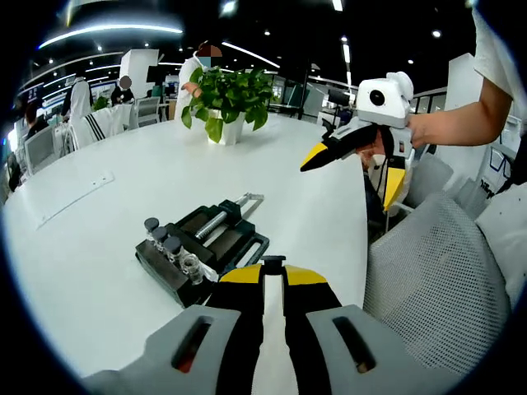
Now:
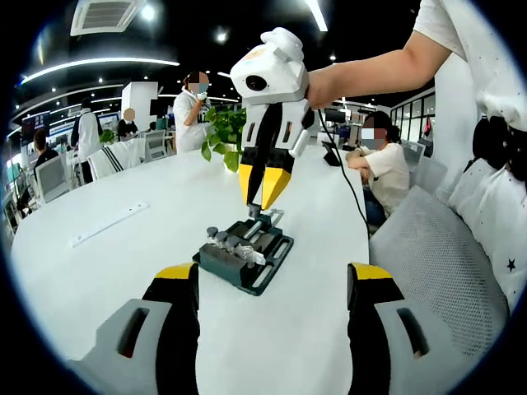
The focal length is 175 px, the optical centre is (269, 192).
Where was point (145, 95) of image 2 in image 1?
[144, 63]
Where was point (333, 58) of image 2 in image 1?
[344, 39]
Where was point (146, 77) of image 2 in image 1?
[147, 45]
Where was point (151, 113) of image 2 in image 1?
[148, 80]
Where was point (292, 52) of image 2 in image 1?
moved
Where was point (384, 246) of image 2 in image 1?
[387, 262]
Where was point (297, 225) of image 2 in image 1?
[278, 219]
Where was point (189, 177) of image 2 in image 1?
[167, 146]
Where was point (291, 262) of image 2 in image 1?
hidden
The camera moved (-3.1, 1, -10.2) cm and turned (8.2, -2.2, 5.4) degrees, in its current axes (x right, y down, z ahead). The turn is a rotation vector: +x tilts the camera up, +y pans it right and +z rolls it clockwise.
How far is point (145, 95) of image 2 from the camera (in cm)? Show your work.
Same point in image 1: (144, 63)
Lens distortion: too large to triangulate
Depth by eye ~ 415.9 cm
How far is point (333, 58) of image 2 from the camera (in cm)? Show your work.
Same point in image 1: (344, 39)
Lens distortion: too large to triangulate
Depth by eye ~ 315.9 cm
